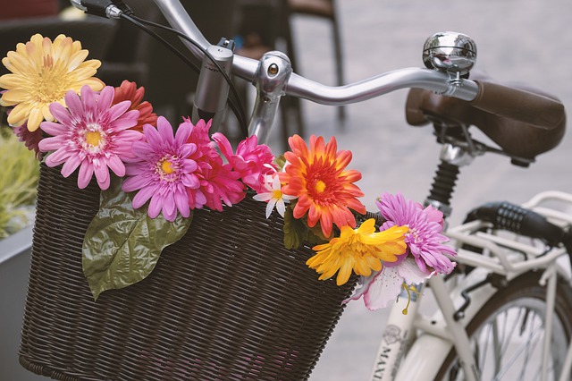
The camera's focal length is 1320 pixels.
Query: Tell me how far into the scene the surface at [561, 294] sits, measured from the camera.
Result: 2.15m
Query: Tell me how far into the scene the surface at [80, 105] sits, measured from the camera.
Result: 1.32m
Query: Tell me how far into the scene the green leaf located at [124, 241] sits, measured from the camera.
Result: 1.36m
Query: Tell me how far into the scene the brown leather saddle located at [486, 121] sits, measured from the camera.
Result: 1.83m
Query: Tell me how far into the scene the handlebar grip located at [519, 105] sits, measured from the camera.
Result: 1.58m
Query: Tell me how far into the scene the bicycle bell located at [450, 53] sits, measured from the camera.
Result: 1.47m
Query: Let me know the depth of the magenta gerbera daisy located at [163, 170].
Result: 1.33m
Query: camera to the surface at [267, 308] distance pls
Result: 1.39m
